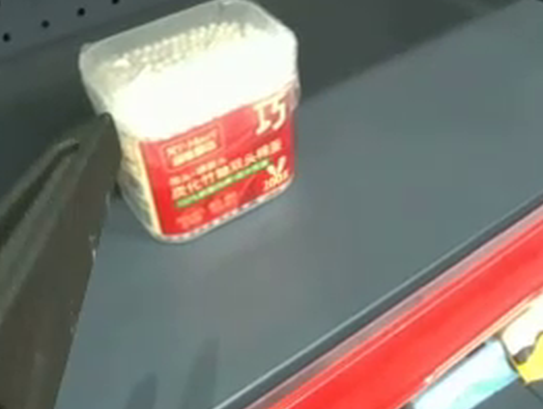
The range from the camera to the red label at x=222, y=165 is 32.3 cm.
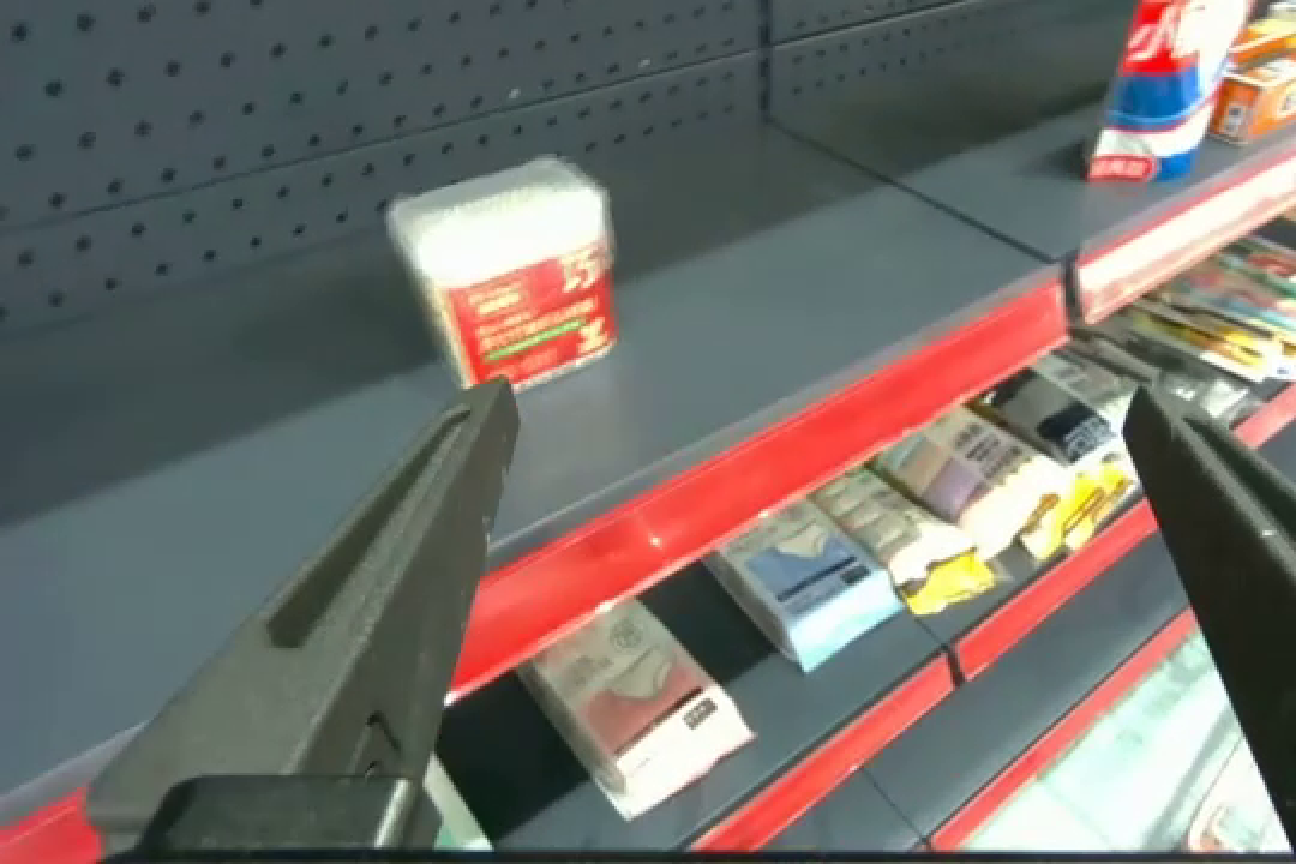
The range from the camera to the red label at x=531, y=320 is 38.3 cm.
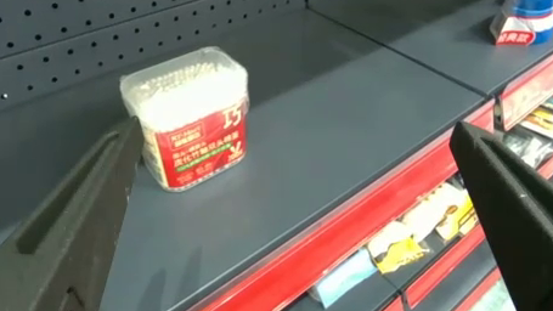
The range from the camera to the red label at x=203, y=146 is 32.2 cm.
